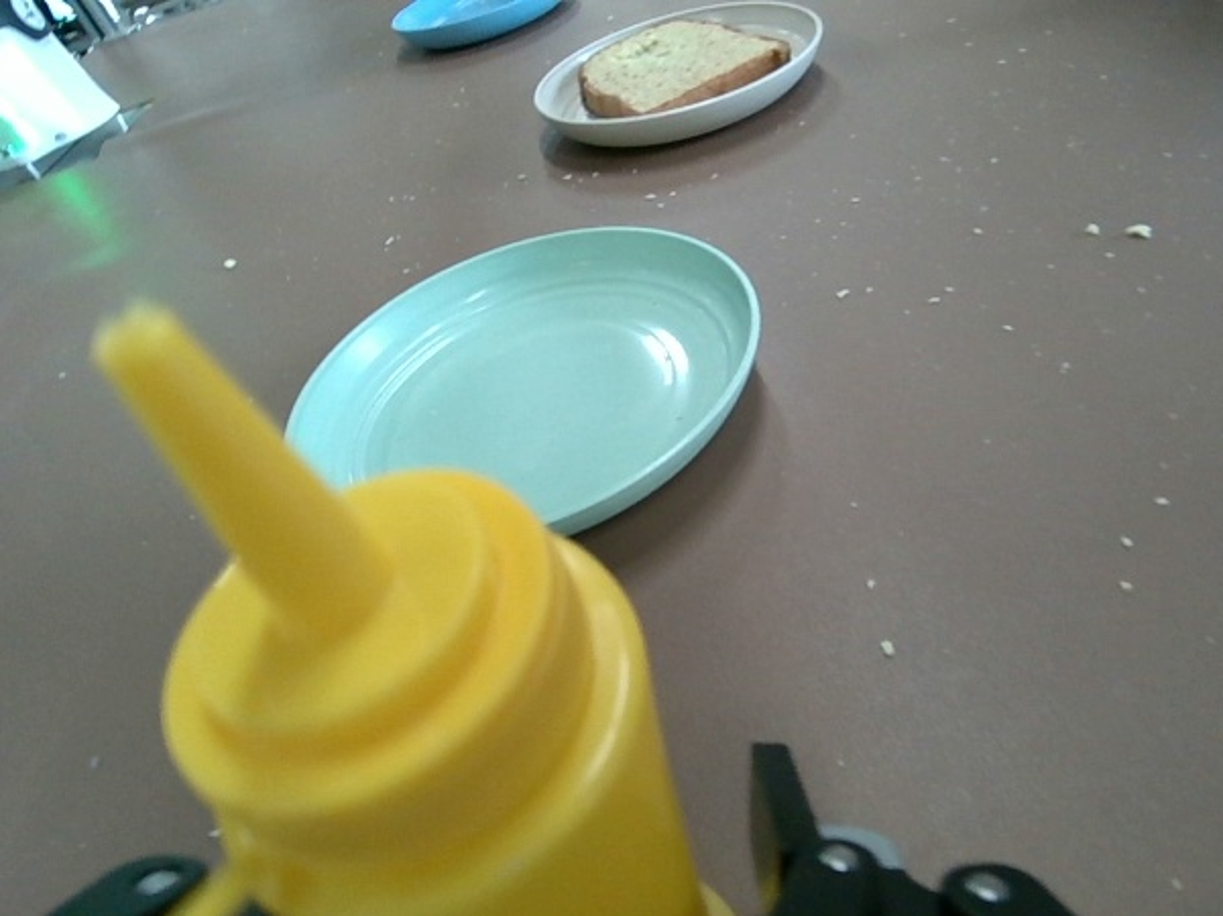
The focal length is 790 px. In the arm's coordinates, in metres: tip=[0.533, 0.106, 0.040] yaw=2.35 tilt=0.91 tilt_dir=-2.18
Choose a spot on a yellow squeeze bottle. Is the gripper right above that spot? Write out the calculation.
Yellow squeeze bottle: at (410, 711)
Going straight down, the gripper lands at: (604, 778)
Gap right in the picture ≈ 0.008 m, ignoring height (the point only appears left of the landing spot because of the viewpoint)
Gap up in the picture ≈ -0.035 m, ignoring height (the point only appears above the landing spot because of the viewpoint)
Picture right, in the arm's axes = (cos(yaw), sin(yaw)) = (cos(2.35), sin(2.35)) = (-0.703, 0.711)
Picture up, in the arm's axes = (-sin(yaw), cos(yaw)) = (-0.711, -0.703)
Move = gap right × picture right + gap up × picture up = 0.008 × (-0.703, 0.711) + (-0.035) × (-0.711, -0.703) = (0.019, 0.030) m
New position = tip + move = (0.533, 0.106) + (0.019, 0.030) = (0.552, 0.136) m
Length of the move = √(0.019² + 0.030²) = 0.036 m
Lined up (within 0.02 m)? 0.036 ≥ 0.02, so no
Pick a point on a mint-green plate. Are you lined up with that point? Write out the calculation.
Mint-green plate: at (566, 365)
Going straight down, the gripper lands at: (604, 778)
Gap right in the picture ≈ -0.037 m
Gap up in the picture ≈ 0.211 m
Picture right, in the arm's axes = (cos(yaw), sin(yaw)) = (cos(2.35), sin(2.35)) = (-0.703, 0.711)
Picture up, in the arm's axes = (-sin(yaw), cos(yaw)) = (-0.711, -0.703)
Move = gap right × picture right + gap up × picture up = -0.037 × (-0.703, 0.711) + 0.211 × (-0.711, -0.703) = (-0.124, -0.175) m
New position = tip + move = (0.533, 0.106) + (-0.124, -0.175) = (0.409, -0.069) m
Length of the move = √((-0.124)² + (-0.175)²) = 0.214 m
Lined up (within 0.02 m)? 0.214 ≥ 0.02, so no
